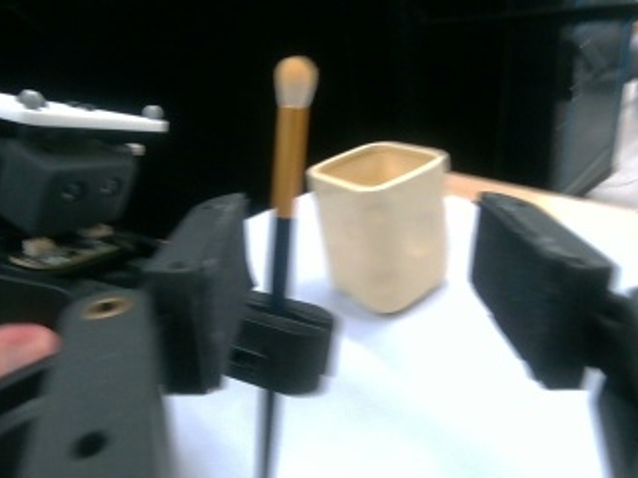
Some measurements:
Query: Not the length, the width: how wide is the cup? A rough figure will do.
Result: 93 millimeters or so.
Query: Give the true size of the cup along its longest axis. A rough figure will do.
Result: I'd put the cup at 138 millimeters.
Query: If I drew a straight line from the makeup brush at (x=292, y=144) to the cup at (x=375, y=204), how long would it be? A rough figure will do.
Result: Close to 151 millimeters.
